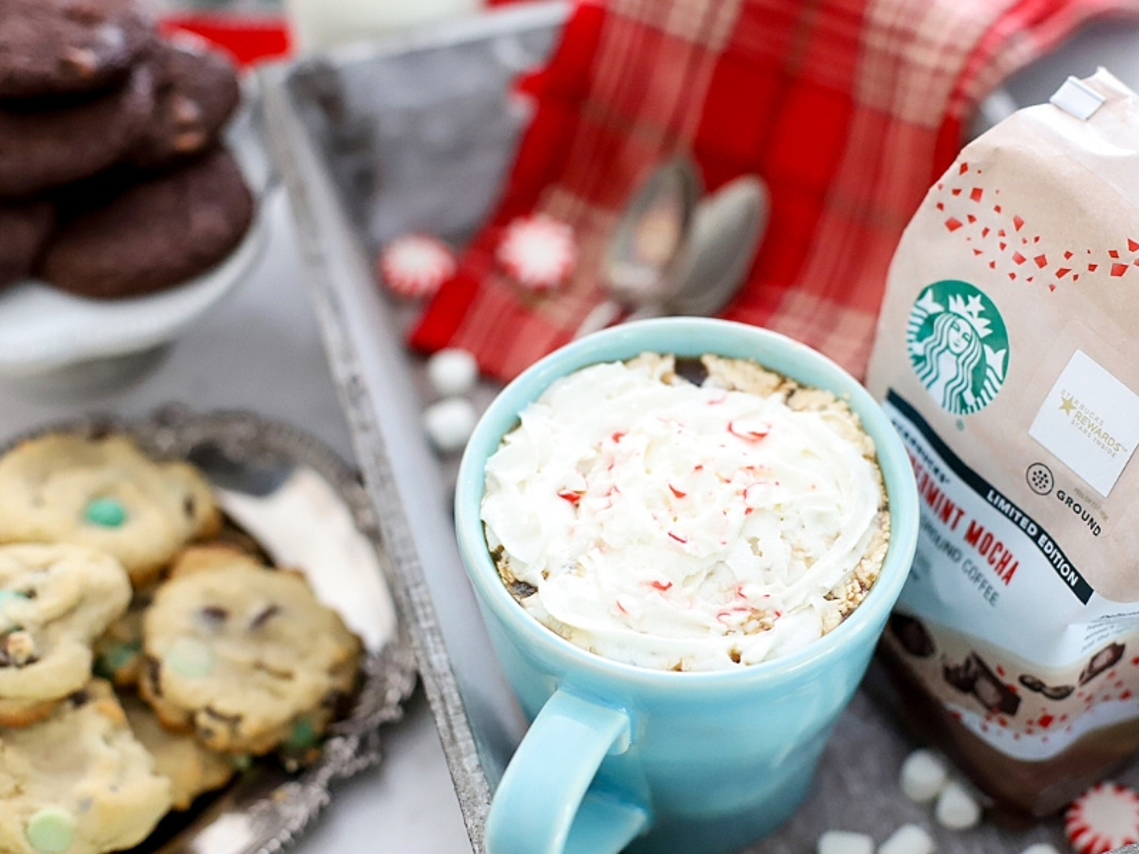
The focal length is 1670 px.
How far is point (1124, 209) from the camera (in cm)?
30.9
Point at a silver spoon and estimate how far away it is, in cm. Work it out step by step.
Pixel: (691, 259)
Edges: (575, 336), (769, 202)
Size in the image = √((769 - 575)² + (336 - 202)²) = 236 px
Physical size ≈ 6.8 cm
Depth = focal length × physical size / size in the image = 1670 × 6.8 / 236 = 48.1 cm
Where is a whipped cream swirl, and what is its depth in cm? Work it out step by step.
Pixel: (681, 515)
Edges: (484, 498), (880, 535)
Size in the image = √((880 - 484)² + (535 - 498)²) = 398 px
Physical size ≈ 7.9 cm
Depth = focal length × physical size / size in the image = 1670 × 7.9 / 398 = 33.1 cm
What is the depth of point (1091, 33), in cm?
46.0
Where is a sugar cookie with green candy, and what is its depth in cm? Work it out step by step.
Pixel: (244, 655)
Edges: (155, 598), (335, 712)
Size in the image = √((335 - 155)² + (712 - 598)²) = 213 px
Physical size ≈ 4.9 cm
Depth = focal length × physical size / size in the image = 1670 × 4.9 / 213 = 38.4 cm
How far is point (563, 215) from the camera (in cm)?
51.5
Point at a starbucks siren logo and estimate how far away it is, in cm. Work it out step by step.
Pixel: (957, 346)
Edges: (944, 281), (973, 412)
Size in the image = √((973 - 944)² + (412 - 281)²) = 134 px
Physical size ≈ 2.7 cm
Depth = focal length × physical size / size in the image = 1670 × 2.7 / 134 = 33.6 cm
